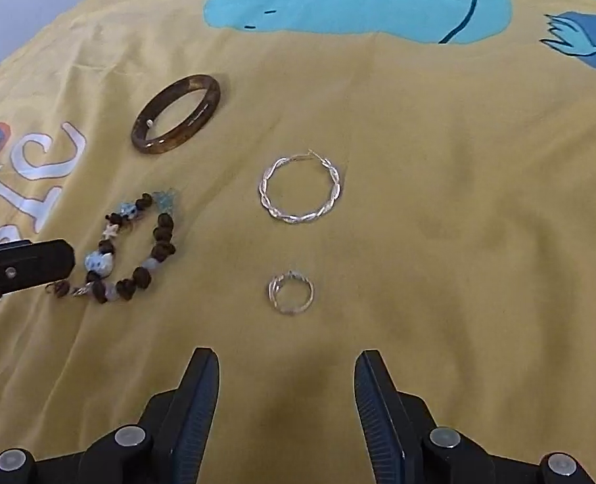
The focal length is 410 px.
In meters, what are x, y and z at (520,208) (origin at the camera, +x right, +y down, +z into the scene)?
(0.103, -0.016, 0.169)

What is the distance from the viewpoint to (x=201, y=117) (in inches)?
9.94

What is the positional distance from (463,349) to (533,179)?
9.6cm

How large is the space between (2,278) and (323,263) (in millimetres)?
136

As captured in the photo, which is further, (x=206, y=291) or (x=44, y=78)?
(x=44, y=78)

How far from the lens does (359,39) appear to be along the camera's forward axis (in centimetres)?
27.1

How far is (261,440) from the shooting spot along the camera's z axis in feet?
0.454

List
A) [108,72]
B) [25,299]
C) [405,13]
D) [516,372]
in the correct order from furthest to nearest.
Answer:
[108,72] → [405,13] → [25,299] → [516,372]

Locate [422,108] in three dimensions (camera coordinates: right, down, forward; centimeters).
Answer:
(7.2, -7.7, 21.6)

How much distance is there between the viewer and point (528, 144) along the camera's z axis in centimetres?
18.8

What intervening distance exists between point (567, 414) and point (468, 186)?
0.369 ft

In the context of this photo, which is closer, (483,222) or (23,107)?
(483,222)

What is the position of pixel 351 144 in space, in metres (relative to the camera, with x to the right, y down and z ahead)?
(0.028, -0.052, 0.211)

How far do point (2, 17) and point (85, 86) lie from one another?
1.332 metres

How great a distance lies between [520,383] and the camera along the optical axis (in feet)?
0.420

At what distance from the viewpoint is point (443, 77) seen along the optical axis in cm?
23.0

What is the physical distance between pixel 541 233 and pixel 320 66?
17.9 cm

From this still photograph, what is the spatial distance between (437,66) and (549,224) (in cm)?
13.4

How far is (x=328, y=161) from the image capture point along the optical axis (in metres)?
0.207

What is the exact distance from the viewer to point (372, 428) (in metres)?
0.094

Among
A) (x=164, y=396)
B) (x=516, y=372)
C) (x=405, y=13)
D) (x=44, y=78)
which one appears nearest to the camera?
(x=164, y=396)

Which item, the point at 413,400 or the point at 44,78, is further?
the point at 44,78

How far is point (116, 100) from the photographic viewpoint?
0.304 meters
